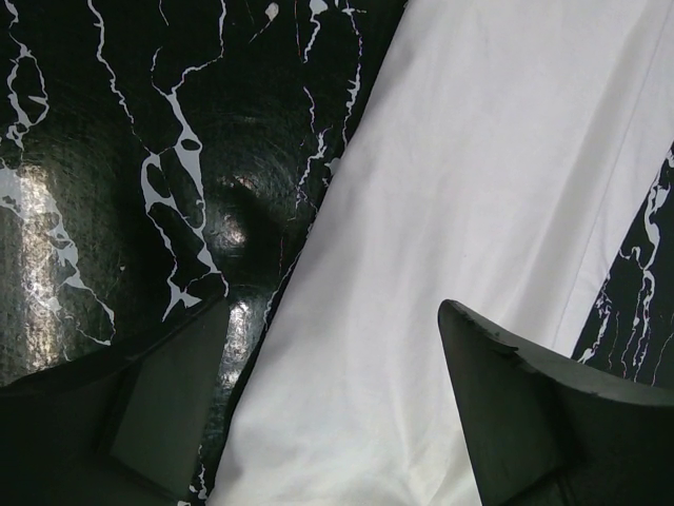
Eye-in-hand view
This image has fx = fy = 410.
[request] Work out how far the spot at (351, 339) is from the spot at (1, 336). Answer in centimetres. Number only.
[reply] 14.6
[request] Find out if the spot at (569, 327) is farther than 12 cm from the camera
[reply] Yes
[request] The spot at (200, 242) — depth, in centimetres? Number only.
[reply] 17.8
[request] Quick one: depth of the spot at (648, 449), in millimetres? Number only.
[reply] 52
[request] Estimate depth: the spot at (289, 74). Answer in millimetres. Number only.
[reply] 178
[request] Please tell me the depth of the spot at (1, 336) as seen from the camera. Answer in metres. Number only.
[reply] 0.155
